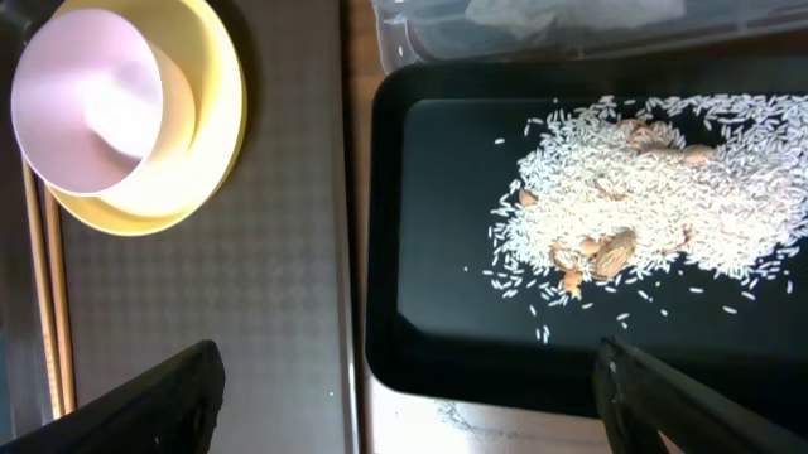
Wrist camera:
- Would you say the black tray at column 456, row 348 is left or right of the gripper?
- Right.
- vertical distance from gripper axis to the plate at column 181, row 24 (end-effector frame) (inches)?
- Up by 3.2 in.
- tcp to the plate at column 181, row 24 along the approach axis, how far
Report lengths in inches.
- 9.9 in.
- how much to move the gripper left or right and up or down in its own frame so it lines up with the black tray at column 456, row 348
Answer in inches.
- Right by 1.4 in and down by 4.4 in.
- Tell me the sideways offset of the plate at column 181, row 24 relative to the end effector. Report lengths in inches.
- Left by 6.2 in.
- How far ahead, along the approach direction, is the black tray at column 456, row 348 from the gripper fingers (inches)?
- 5.4 in.
